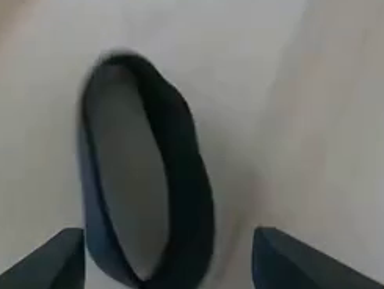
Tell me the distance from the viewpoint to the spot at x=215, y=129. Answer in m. From the lens, the spot at x=215, y=129 is about 0.132m away.
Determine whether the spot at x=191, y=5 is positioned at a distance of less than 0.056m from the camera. No
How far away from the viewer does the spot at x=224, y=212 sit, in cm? The estimated depth of the spot at x=224, y=212 from the camera is 13.3cm.
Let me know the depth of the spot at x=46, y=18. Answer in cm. The camera is separated from the spot at x=46, y=18 by 12.1cm.
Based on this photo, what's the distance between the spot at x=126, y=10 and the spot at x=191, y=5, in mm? Between the spot at x=126, y=10 and the spot at x=191, y=5, the distance is 17mm.
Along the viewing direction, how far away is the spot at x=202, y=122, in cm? The spot at x=202, y=122 has a depth from the camera of 13.1cm.
